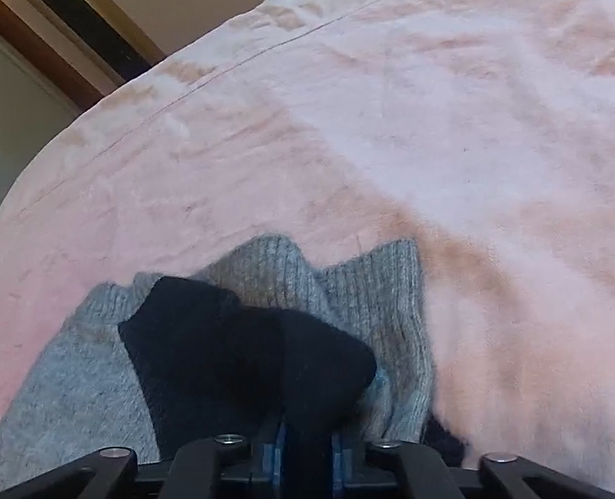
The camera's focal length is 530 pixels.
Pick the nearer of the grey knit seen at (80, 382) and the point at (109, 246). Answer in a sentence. It looks like the grey knit seen at (80, 382) is nearer.
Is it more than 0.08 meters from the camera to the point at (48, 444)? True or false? true
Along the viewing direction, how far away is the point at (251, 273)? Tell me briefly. About 0.174 meters.
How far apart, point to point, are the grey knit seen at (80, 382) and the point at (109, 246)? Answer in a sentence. It's about 0.170 meters.
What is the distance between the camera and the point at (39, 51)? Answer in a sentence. It's 1.264 meters away.
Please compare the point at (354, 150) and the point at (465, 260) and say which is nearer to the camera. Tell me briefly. Looks like the point at (465, 260).
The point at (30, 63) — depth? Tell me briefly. Around 1.277 meters.
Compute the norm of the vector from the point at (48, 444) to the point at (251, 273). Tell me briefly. 0.113 meters or so.
